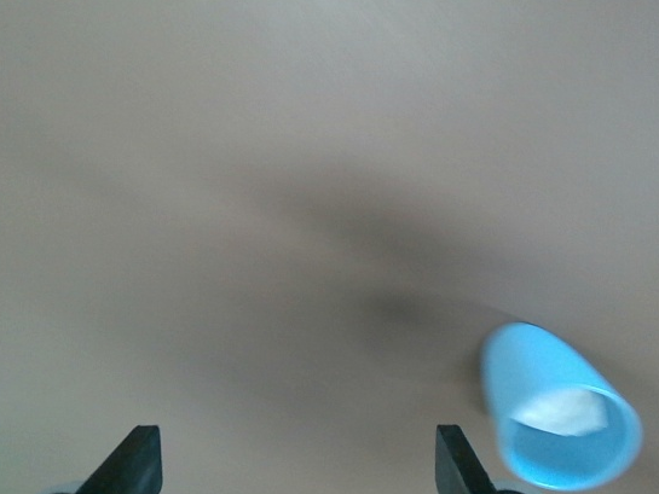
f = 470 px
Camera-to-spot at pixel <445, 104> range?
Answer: 324 millimetres
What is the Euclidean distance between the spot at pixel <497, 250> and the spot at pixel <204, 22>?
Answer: 265 millimetres
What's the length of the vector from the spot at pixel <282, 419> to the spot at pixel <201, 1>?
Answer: 339 millimetres
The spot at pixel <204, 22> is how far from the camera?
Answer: 320 millimetres
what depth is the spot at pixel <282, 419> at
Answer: 419 millimetres
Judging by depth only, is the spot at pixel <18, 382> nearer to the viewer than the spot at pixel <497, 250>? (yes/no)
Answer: no
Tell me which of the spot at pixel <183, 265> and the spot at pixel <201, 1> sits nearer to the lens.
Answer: the spot at pixel <201, 1>
